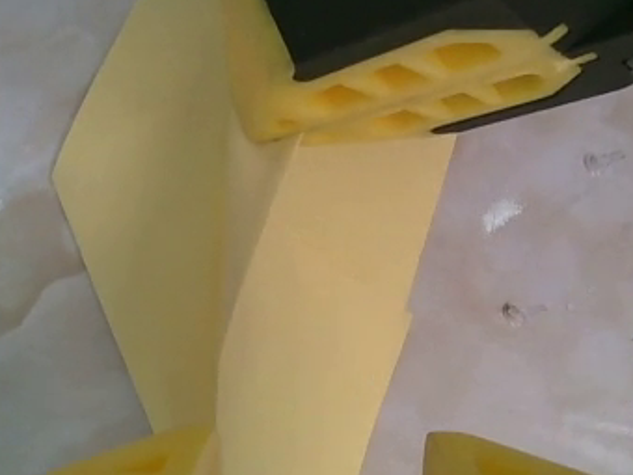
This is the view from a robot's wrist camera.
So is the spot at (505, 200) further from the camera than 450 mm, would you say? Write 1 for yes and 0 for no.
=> 0
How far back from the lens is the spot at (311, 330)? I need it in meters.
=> 0.182 m
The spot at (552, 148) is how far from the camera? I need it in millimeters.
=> 209 mm
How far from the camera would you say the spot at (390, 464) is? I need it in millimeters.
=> 179 mm
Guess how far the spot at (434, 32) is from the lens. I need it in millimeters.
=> 92 mm
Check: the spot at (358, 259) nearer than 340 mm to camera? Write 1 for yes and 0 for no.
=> 1
